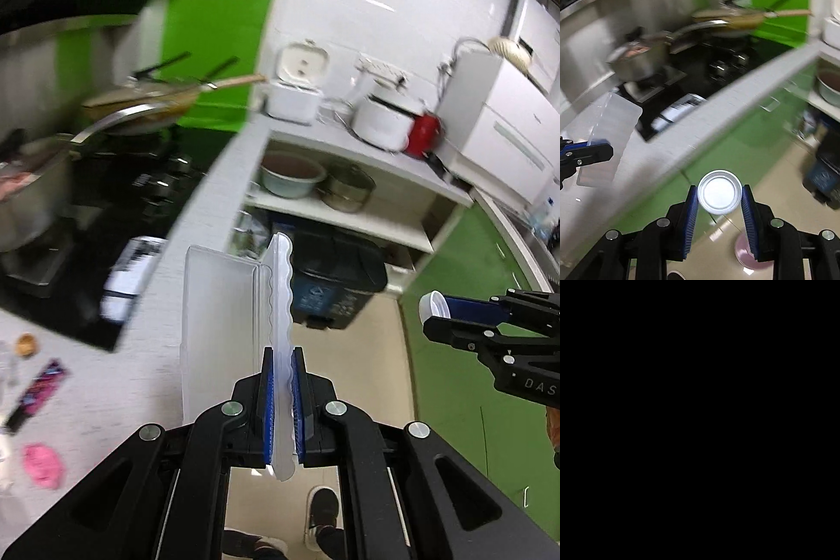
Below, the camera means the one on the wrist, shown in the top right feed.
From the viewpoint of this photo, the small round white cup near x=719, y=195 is 4.5 inches away.
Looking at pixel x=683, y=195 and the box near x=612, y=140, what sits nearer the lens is the box near x=612, y=140.
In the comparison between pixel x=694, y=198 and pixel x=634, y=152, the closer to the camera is pixel x=694, y=198.
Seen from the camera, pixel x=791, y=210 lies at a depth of 35.2 inches.
